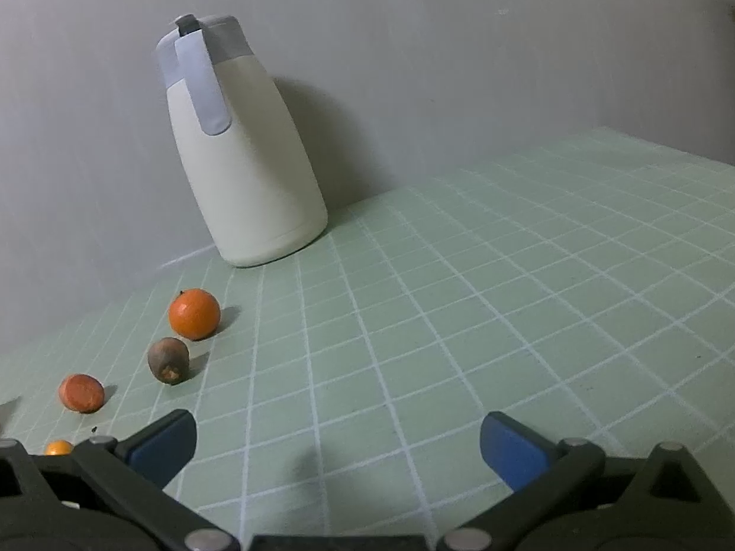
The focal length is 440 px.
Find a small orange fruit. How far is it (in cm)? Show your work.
Location: (194, 313)
Edge pixels: (175, 299), (215, 329)
Span in pixels = sqrt((215 - 175)^2 + (329 - 299)^2) = 50 px
True span: about 3.9 cm
Depth = focal length * true span / span in pixels = 440 * 3.9 / 50 = 34.3 cm
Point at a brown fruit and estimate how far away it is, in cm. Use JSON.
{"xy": [167, 358], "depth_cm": 27.8}
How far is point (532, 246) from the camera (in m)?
0.29
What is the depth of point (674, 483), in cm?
6.7
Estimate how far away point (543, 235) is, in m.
0.30
